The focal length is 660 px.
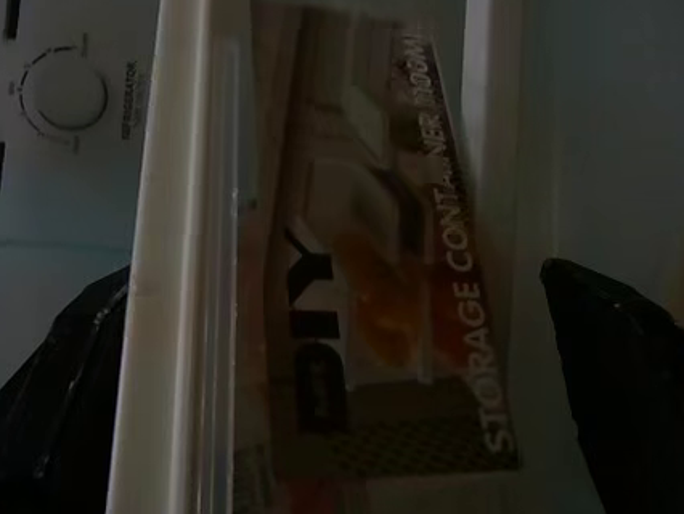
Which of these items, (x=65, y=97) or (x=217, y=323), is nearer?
(x=217, y=323)

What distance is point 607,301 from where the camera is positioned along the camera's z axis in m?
0.09

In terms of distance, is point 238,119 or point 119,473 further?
point 238,119

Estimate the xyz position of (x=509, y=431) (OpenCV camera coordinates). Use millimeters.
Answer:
(21, 22, 85)

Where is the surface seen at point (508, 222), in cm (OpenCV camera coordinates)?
(2.6, -0.6, 10.5)

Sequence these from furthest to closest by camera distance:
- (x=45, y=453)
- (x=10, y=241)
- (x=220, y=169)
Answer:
(x=10, y=241) → (x=220, y=169) → (x=45, y=453)

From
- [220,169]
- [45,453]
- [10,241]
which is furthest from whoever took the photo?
[10,241]

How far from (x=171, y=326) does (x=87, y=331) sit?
0.01 meters

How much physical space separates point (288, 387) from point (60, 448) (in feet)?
0.09

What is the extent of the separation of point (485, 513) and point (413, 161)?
2.00 inches

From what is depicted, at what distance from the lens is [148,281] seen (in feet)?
0.26

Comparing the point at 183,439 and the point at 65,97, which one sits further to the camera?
the point at 65,97

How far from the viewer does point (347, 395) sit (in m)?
0.08

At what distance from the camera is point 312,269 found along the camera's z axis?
0.09 m

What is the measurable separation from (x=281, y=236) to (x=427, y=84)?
0.04 m

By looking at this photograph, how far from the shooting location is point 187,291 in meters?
0.08

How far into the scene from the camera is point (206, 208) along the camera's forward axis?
0.09m

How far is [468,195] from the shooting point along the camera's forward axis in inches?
4.14

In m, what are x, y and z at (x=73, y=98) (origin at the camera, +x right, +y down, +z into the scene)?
(-0.140, -0.082, 0.331)

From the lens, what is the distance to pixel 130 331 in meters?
0.07

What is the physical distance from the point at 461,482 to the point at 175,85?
67 mm

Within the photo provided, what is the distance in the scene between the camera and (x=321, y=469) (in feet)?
0.26

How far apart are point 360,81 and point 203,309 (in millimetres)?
50
